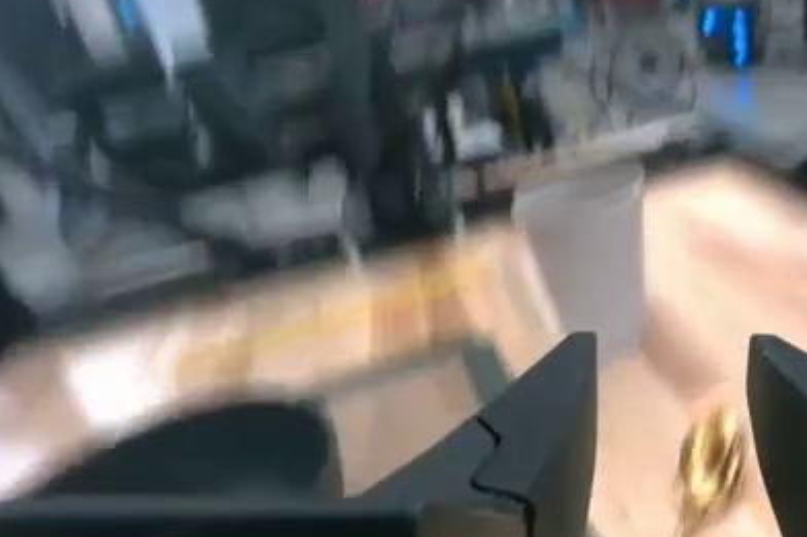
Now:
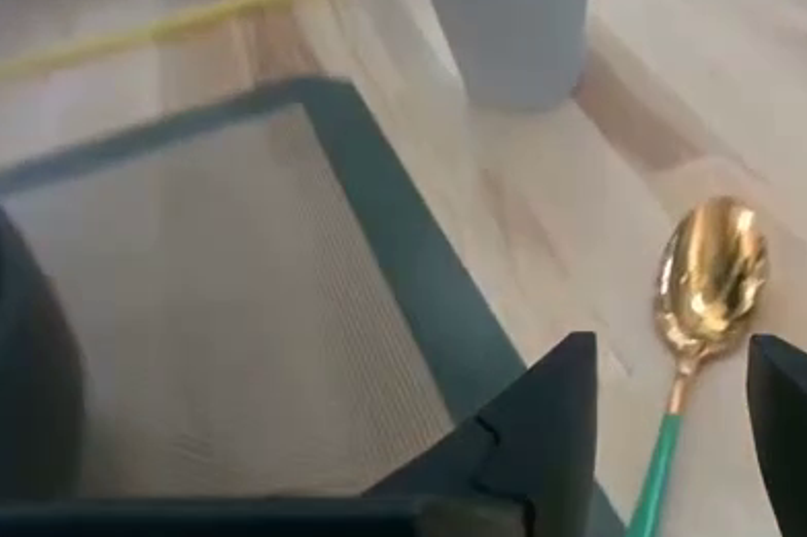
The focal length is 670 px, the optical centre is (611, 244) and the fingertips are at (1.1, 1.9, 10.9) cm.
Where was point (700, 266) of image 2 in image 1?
[702, 451]
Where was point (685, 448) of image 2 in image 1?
out of view
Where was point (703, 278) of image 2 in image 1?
[703, 459]
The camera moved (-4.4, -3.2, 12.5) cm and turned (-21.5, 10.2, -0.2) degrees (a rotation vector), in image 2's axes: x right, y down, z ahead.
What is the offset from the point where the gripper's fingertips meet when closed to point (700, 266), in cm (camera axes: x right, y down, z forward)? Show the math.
In image 1: (702, 451)
Lens distortion: small
With the camera's turn undone = (702, 451) rotated by (21.5, -10.2, 0.2) degrees = (579, 192)
Parallax in x = 579 - 700 = -121 px
Pixels from centre = 579 - 611 = -32 px
Depth = (focal length * move right - pixels from centre * move ahead) / parallax = (670 * (-4.4) - (-32) * 12.5) / (-121) = (-2948 - (-400)) / (-121) = -2548 / (-121) = 21.1 cm
Right of the camera = (x - centre x) * depth / focal length = (700 - 611) * 21.1 / 670 = 2.8 cm
Down from the camera = (y - centre y) * depth / focal length = (266 - 244) * 21.1 / 670 = 0.7 cm
From the fingertips = (right, down, depth) - fingertips = (2.8, 0.7, 21.1) - (1.1, 1.9, 10.9) = (1.7, -1.2, 10.2) cm
Between the fingers? no
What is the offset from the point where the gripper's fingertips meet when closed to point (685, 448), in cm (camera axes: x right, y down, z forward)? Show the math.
In image 1: out of view, so can't triangulate
Depth by eye: about 18.0 cm
Right of the camera = (x - centre x) * depth / focal length = (685 - 611) * 18.0 / 670 = 2.0 cm
Down from the camera = (y - centre y) * depth / focal length = (448 - 244) * 18.0 / 670 = 5.5 cm
From the fingertips = (right, down, depth) - fingertips = (2.0, 5.5, 18.0) - (1.1, 1.9, 10.9) = (0.9, 3.6, 7.1) cm
Between the fingers? no
